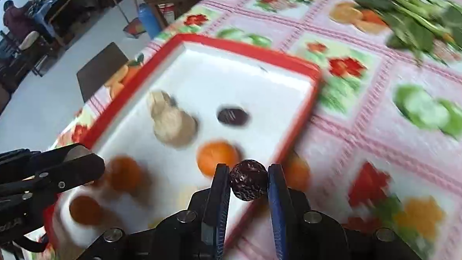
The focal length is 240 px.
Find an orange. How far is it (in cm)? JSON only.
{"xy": [213, 152], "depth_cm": 18.4}
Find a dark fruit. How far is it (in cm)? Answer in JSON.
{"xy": [248, 177], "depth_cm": 10.8}
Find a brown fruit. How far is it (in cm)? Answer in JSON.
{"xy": [86, 210], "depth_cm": 17.8}
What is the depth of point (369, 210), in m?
0.150
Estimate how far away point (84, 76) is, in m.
0.926
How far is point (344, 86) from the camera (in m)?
0.221
